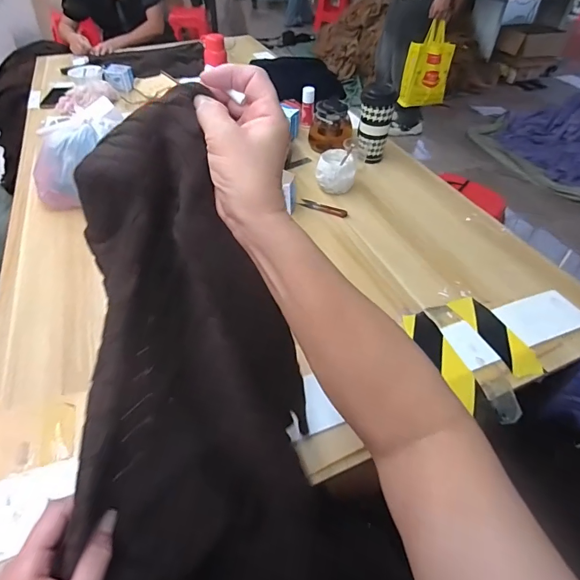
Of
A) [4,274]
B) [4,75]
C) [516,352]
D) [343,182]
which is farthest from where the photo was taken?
[4,75]

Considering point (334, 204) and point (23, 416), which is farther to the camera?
point (334, 204)

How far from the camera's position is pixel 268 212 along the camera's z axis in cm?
26.2

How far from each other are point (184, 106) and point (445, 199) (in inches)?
31.48

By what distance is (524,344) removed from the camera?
0.658 metres

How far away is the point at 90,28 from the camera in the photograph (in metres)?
1.886

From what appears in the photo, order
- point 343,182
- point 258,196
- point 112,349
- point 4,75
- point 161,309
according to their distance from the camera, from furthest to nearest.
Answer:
point 4,75
point 343,182
point 161,309
point 112,349
point 258,196

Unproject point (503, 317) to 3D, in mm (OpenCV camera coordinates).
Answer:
(365, 41, 698)

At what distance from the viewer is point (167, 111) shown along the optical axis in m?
0.266

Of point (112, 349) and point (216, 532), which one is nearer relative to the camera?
point (112, 349)

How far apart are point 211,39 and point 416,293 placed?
1.117m

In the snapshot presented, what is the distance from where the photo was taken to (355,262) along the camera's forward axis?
2.566 ft

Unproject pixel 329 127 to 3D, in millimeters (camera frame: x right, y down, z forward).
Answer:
(111, -461, 1054)

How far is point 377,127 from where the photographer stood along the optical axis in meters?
0.990

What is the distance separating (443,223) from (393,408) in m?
0.690

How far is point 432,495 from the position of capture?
0.263 m

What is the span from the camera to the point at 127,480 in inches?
13.15

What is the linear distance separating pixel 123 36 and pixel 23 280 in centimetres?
155.2

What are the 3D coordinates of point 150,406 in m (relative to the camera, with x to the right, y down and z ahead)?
(-0.115, 0.093, 0.342)

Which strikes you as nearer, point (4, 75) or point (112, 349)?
point (112, 349)

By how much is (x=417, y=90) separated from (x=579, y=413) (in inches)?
76.69

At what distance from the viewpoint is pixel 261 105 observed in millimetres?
269

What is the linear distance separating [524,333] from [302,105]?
868mm
